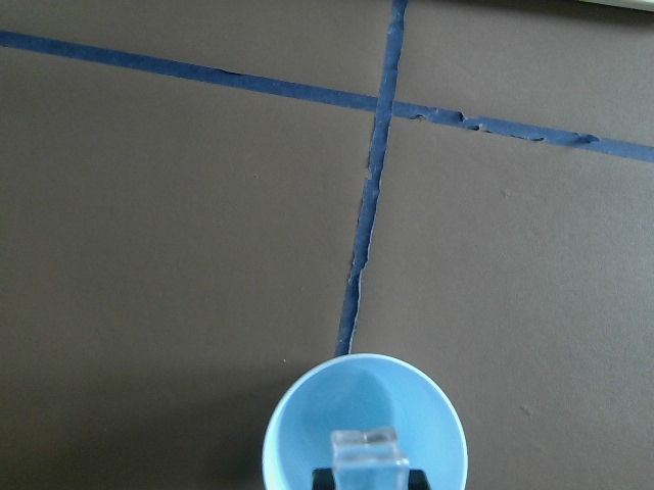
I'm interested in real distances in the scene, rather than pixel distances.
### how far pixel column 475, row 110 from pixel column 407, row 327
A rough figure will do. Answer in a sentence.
Between pixel column 475, row 110 and pixel column 407, row 327, the distance is 139 mm.

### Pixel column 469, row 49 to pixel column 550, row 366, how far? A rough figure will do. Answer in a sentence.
A string stretched from pixel column 469, row 49 to pixel column 550, row 366 would measure 198 mm.

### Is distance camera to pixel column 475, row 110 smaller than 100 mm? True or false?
false

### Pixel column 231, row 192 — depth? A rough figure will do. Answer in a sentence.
Pixel column 231, row 192 sits 276 mm from the camera.

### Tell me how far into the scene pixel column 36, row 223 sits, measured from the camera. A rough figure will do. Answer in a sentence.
Pixel column 36, row 223 appears at a camera distance of 268 mm.

